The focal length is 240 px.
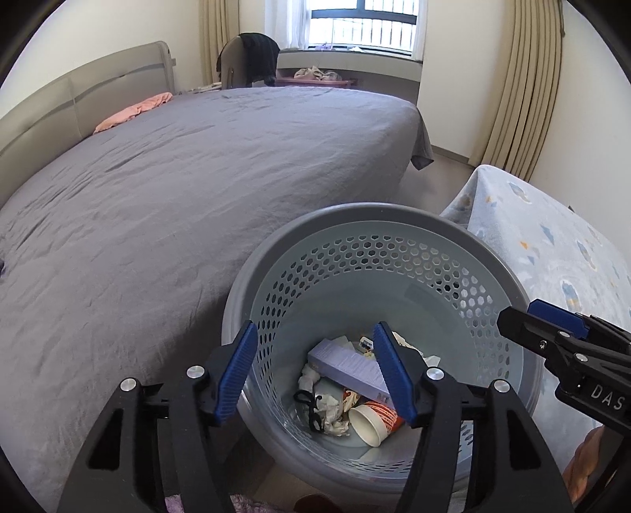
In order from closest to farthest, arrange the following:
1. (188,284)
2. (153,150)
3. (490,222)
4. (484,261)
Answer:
(188,284) → (484,261) → (490,222) → (153,150)

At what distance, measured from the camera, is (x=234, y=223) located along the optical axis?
221mm

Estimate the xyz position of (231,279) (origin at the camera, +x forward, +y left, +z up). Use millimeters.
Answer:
(192, 70, -12)

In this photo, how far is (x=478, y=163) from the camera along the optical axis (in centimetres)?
145.4

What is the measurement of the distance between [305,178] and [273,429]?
0.882 ft

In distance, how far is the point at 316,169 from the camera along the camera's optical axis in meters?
0.308

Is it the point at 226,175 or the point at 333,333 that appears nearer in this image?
the point at 226,175

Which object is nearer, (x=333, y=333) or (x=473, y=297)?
(x=473, y=297)

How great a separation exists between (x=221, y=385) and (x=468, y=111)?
2091mm

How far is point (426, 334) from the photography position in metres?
0.306

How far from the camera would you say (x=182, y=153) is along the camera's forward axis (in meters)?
0.330

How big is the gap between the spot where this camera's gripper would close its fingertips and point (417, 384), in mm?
70

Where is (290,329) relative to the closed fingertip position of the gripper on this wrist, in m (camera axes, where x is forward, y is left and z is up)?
(0.138, 0.030, -0.039)

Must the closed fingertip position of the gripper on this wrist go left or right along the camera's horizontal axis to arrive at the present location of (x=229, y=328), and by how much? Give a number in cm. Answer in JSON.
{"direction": "left", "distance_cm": 5.5}

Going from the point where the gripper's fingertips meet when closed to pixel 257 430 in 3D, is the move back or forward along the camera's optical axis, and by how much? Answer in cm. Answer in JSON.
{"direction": "back", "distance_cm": 2.8}

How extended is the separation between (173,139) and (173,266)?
1.294 feet

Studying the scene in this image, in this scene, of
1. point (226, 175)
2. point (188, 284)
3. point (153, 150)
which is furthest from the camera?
point (153, 150)

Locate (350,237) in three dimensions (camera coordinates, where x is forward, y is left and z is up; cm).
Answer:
(26.1, -3.7, 2.9)

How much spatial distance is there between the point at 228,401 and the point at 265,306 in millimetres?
135

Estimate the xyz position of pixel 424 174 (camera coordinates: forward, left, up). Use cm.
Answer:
(137.2, -69.3, 58.0)

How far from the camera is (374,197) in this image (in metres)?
0.497

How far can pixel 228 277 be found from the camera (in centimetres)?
19.1

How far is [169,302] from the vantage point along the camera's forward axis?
0.159m

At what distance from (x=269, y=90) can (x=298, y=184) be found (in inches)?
39.62

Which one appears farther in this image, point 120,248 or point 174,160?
point 174,160

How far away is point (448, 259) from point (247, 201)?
0.755 feet

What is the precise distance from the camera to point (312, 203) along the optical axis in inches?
11.22
